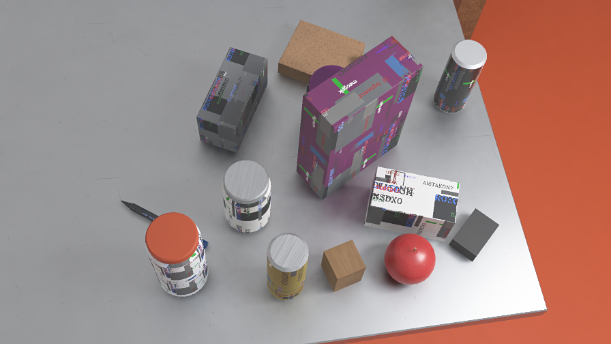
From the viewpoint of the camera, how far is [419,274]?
3.289 ft

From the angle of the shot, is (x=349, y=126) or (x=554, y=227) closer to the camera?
(x=349, y=126)

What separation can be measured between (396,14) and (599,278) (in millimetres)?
1058

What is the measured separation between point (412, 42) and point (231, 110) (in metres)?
0.360

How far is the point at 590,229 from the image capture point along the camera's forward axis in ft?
6.503

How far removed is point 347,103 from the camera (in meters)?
0.924

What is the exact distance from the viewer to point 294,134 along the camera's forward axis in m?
1.150

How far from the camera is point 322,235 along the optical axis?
3.535 feet

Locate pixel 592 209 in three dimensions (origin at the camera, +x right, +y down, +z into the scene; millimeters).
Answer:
(795, 103, 2010)

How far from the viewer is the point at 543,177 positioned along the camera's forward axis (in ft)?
6.712

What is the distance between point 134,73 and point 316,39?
11.93 inches

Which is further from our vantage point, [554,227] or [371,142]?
[554,227]

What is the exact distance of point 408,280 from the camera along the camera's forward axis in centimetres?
101.0

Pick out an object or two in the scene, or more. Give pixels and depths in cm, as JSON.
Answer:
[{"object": "jar", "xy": [176, 254], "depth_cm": 89.7}, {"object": "box", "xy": [316, 51], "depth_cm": 118.7}, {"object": "can", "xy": [286, 265], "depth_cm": 91.3}]

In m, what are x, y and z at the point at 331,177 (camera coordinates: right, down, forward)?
(0.037, 0.008, 1.048)

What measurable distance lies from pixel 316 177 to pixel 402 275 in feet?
0.621

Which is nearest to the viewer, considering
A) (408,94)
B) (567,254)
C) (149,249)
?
(149,249)

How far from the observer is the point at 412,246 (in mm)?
1005
